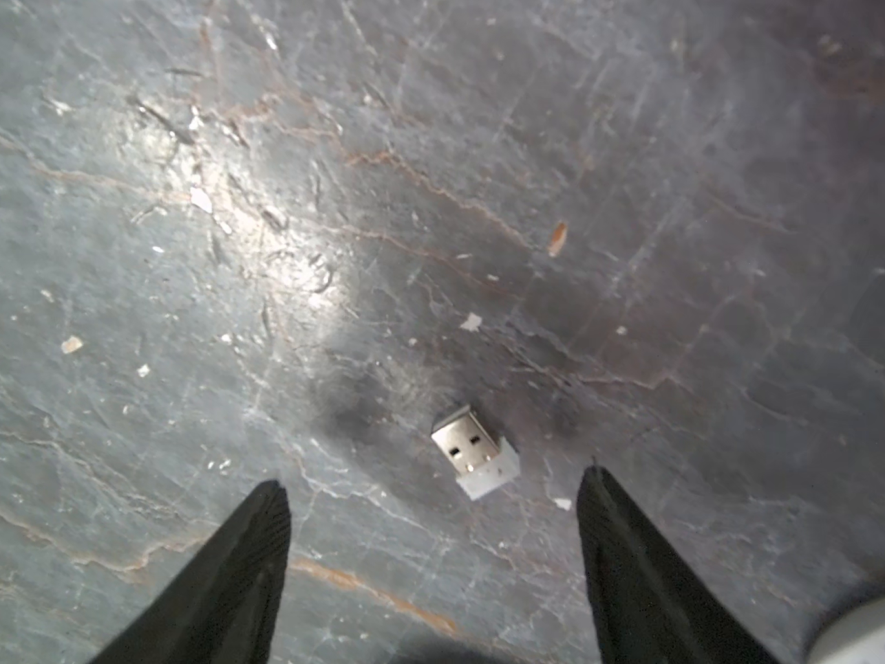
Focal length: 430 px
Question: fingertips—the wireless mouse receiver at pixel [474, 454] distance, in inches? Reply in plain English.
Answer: Straight-line range from the fingertips to the wireless mouse receiver at pixel [474, 454]: 0.7in.

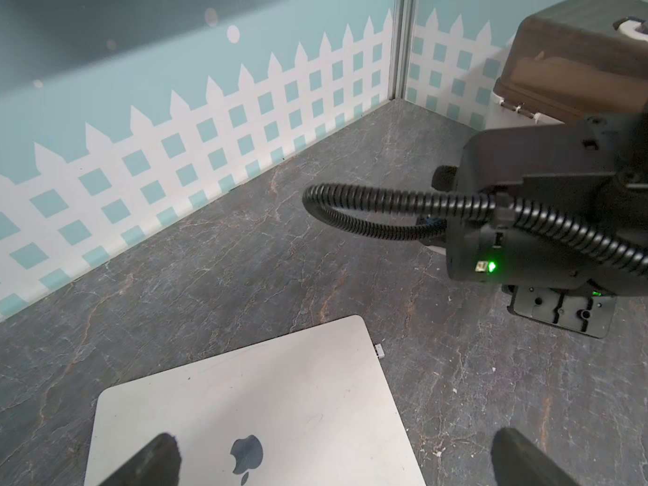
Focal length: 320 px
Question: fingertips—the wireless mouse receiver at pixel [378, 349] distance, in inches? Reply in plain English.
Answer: Straight-line range from the fingertips to the wireless mouse receiver at pixel [378, 349]: 11.0in.

